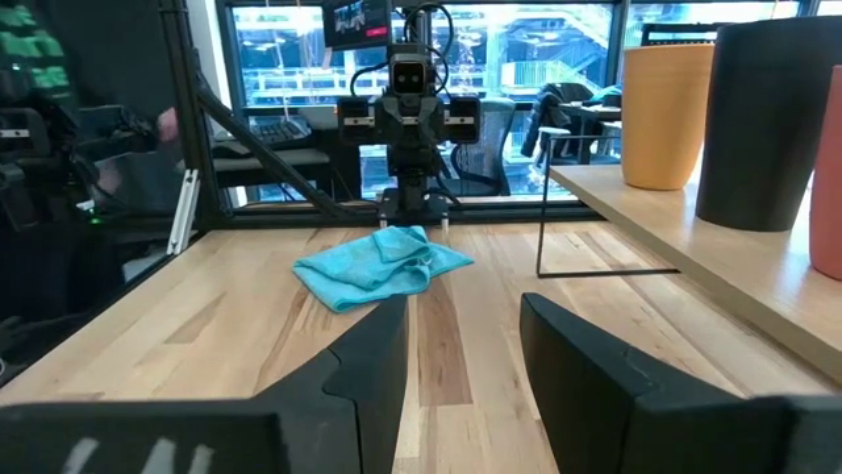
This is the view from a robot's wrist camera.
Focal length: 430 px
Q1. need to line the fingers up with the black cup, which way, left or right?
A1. right

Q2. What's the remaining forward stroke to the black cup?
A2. 18.0 cm

